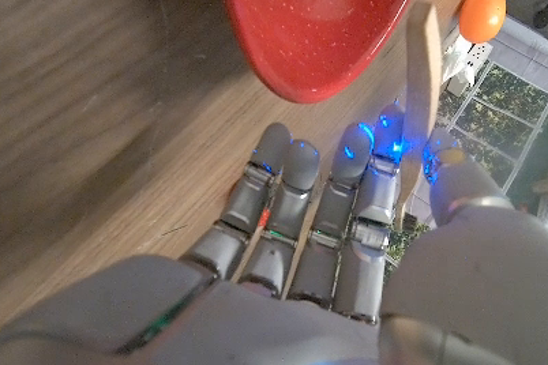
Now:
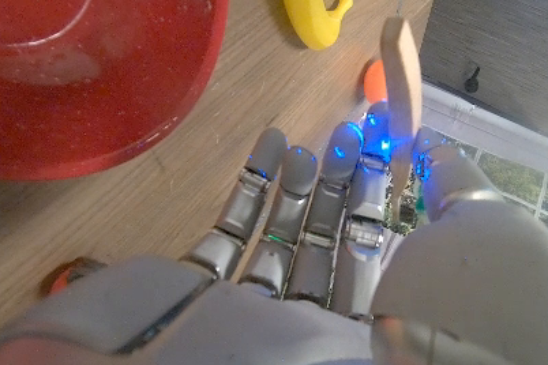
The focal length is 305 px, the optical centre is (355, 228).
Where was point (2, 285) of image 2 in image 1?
[212, 186]
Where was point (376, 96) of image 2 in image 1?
[473, 28]
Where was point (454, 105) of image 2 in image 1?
[533, 43]
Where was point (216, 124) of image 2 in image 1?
hidden
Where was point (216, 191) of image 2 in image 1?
[335, 120]
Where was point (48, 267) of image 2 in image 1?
[236, 175]
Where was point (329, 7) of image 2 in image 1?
out of view
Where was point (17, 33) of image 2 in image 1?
out of view
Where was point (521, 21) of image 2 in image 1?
out of view
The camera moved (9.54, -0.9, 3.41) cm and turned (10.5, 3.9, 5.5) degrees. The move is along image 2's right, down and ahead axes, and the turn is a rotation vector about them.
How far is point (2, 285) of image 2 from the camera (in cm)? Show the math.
Same point in image 1: (212, 186)
Lens distortion: small
With the camera's turn undone = (212, 186) rotated by (-10.5, -3.9, -5.5) degrees = (186, 257)
Disparity in x = 186 - 2 = 184 px
Pixels from centre = 186 - 355 = -169 px
Depth = (focal length · move right - pixels from centre · move ahead) / disparity = (305 · 9.54 - (-169) · 3.41) / 184 = (2909.7 - (-576.29)) / 184 = 3485.99 / 184 = 18.9 cm
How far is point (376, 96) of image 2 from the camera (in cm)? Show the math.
Same point in image 1: (473, 28)
Lens distortion: small, but non-square pixels can throw off triangulation
Depth by eye ≈ 53.5 cm
